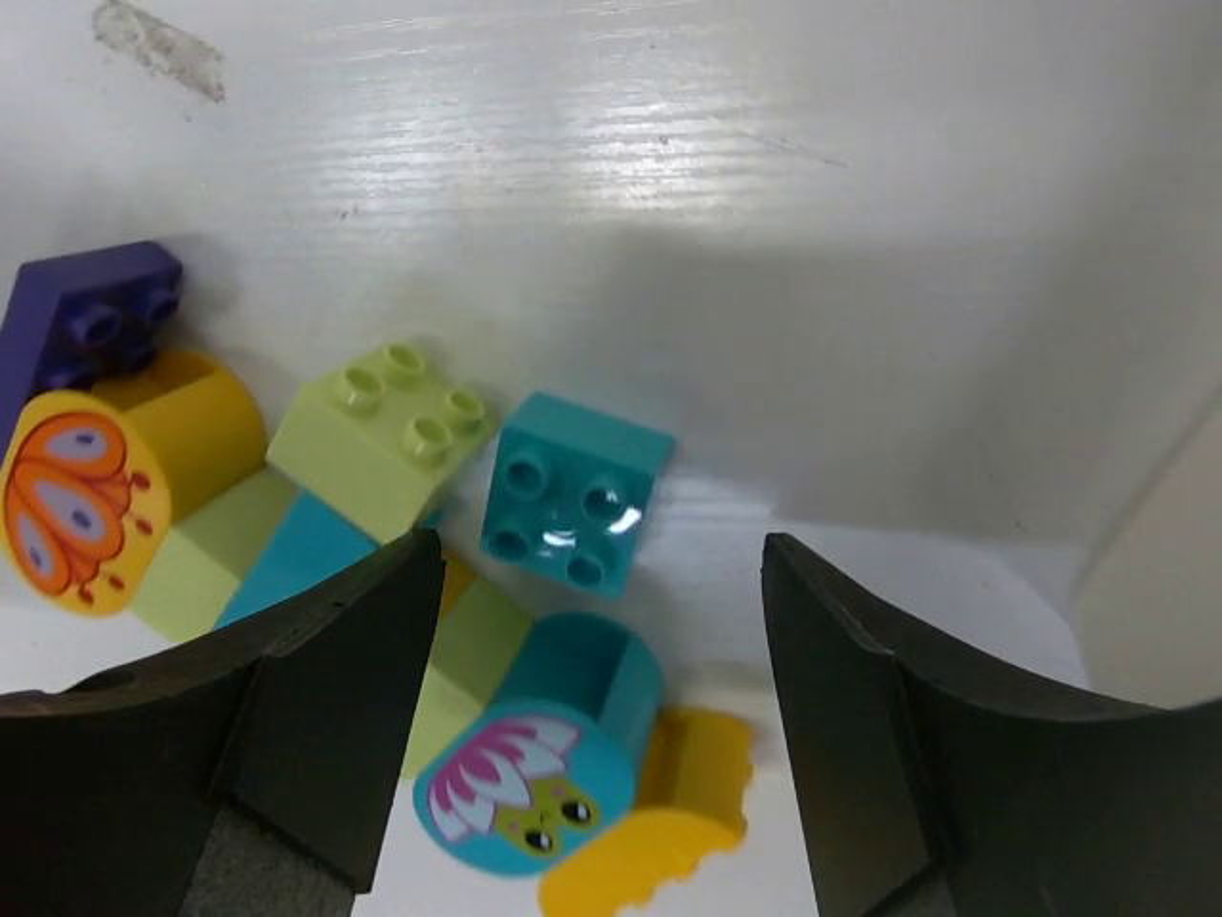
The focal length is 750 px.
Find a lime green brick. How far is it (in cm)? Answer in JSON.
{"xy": [375, 434], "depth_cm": 14.1}
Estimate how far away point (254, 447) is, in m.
0.178
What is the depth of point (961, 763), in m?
0.060
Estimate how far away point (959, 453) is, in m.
0.144
